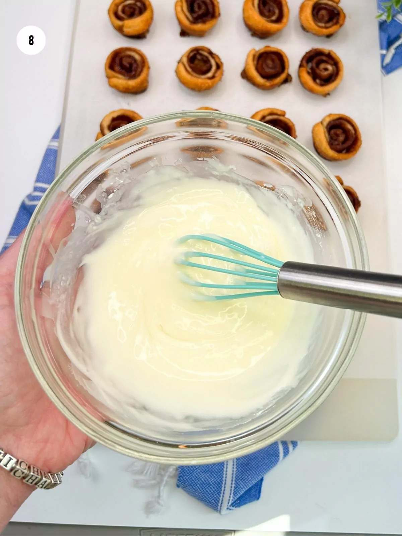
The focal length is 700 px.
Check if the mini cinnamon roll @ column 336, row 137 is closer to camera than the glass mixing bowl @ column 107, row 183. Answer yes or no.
No.
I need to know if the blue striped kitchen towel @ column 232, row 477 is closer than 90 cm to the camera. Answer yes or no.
Yes.
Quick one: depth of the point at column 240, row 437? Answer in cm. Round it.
The camera is 45 cm from the point at column 240, row 437.
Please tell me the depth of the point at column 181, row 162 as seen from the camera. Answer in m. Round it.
The camera is 0.51 m from the point at column 181, row 162.
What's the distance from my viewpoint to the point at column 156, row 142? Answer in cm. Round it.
50 cm.
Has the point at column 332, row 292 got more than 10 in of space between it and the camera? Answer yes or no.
Yes.
